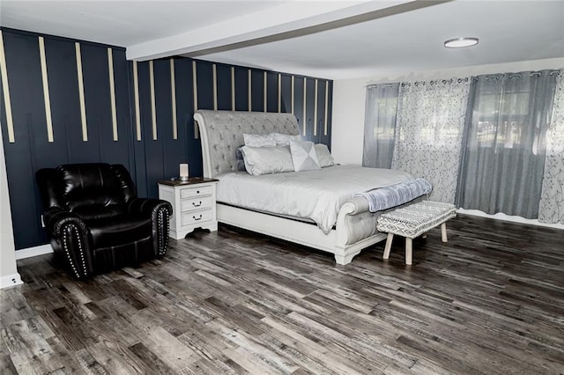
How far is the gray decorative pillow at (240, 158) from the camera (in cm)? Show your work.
Endpoints: (238, 146), (241, 171)
Actual size ≈ 34.0 cm
Size in the image = sqrt((241 - 238)^2 + (171 - 146)^2) = 25 px
Focal length ≈ 370 px
Distance from the camera = focal length * actual size / size in the image = 370 * 34.0 / 25 = 503.2 cm
